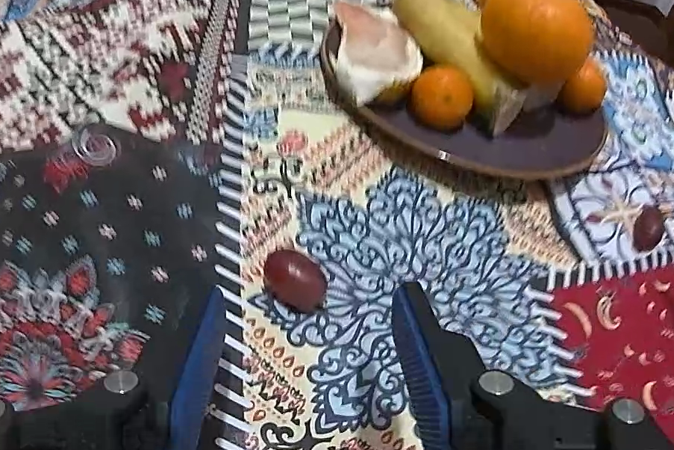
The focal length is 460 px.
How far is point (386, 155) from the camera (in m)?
0.237
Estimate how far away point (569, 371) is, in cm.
16.4
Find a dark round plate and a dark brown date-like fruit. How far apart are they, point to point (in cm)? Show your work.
Dark round plate: at (548, 143), depth ~ 25.5 cm
Dark brown date-like fruit: at (295, 278), depth ~ 17.3 cm
Gap in the image plane ~ 16.3 cm
Depth gap = 25.5 - 17.3 = 8.2 cm
Distance = sqrt(gap in the image plane**2 + depth gap**2) = sqrt(16.3**2 + 8.2**2) = 18.2 cm
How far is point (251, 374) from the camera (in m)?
0.154
